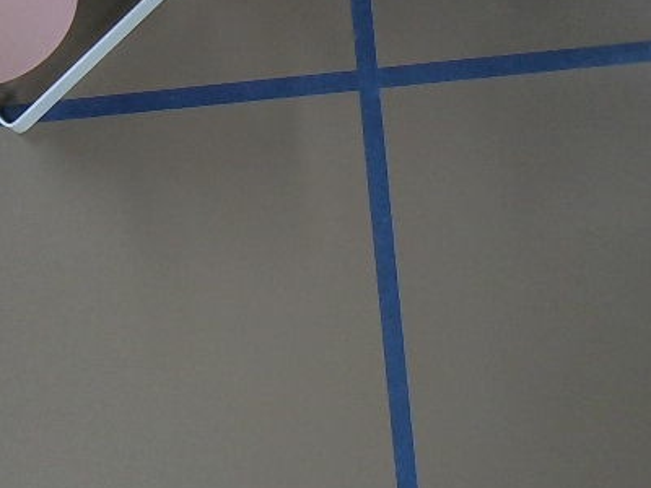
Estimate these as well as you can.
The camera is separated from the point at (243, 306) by 0.36 m.
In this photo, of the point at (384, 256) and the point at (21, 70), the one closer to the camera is the point at (21, 70).
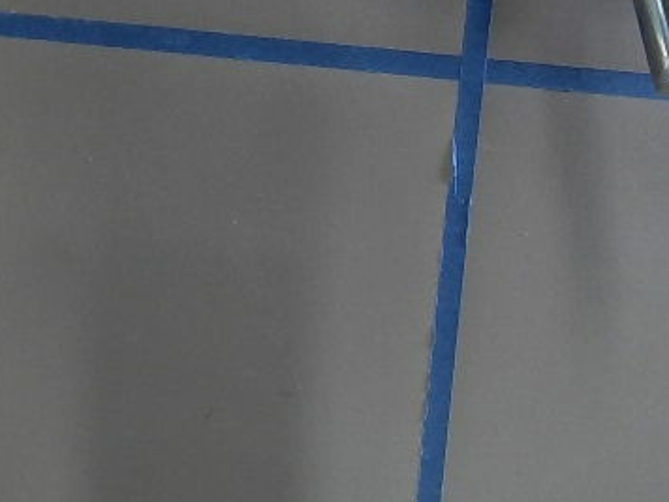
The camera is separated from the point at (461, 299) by 0.35 m.
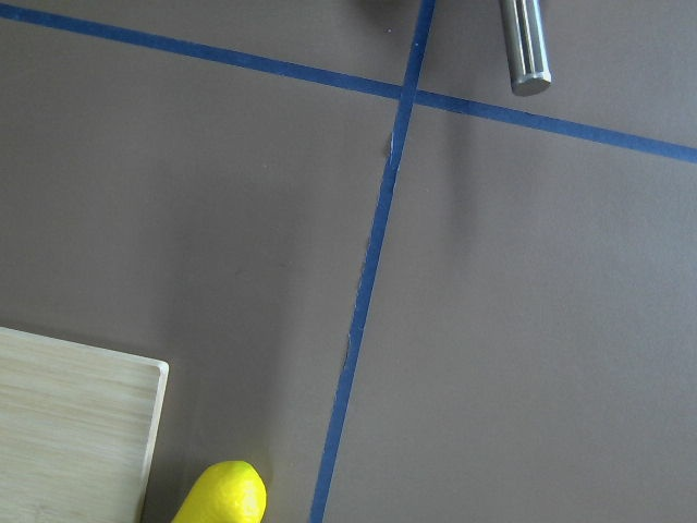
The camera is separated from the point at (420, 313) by 0.37 m.
